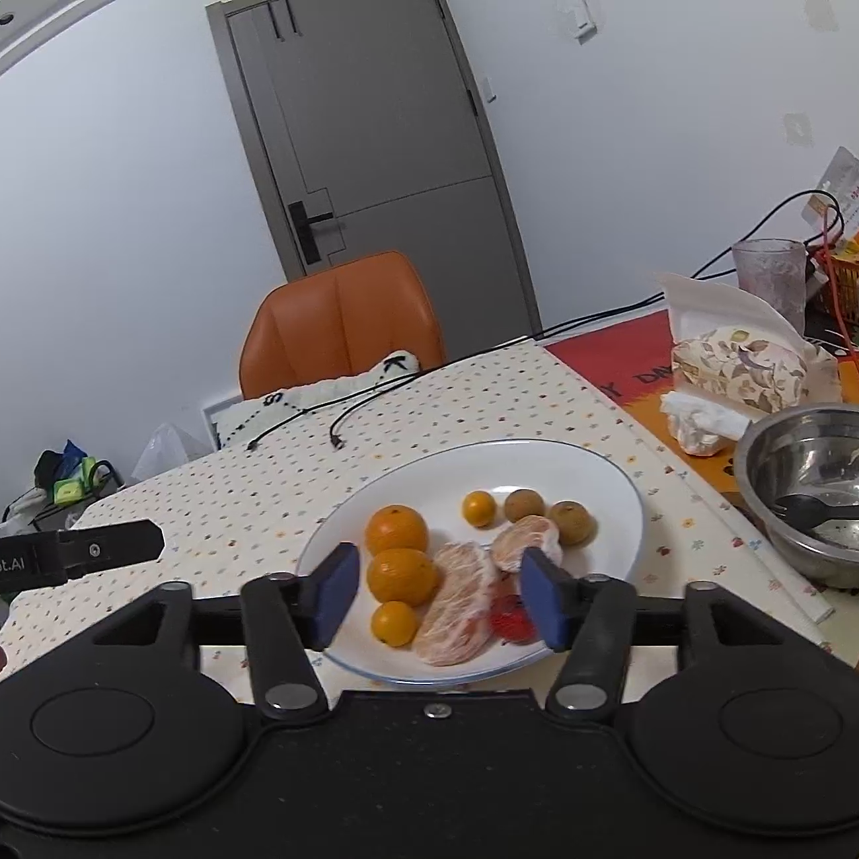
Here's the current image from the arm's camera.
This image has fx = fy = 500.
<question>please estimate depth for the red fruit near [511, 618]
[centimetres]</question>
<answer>22.9 cm.</answer>
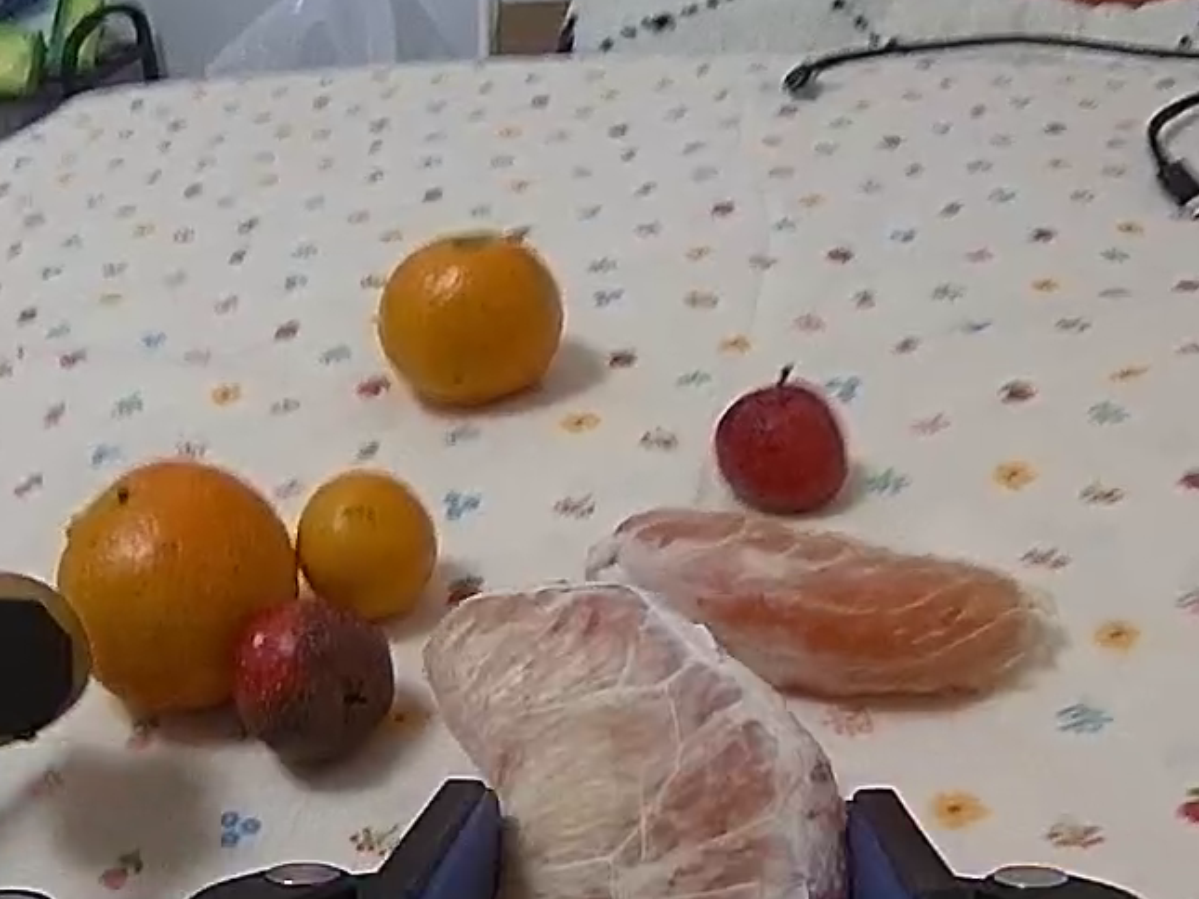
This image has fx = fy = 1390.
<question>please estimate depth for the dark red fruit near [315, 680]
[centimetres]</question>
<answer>20.2 cm.</answer>
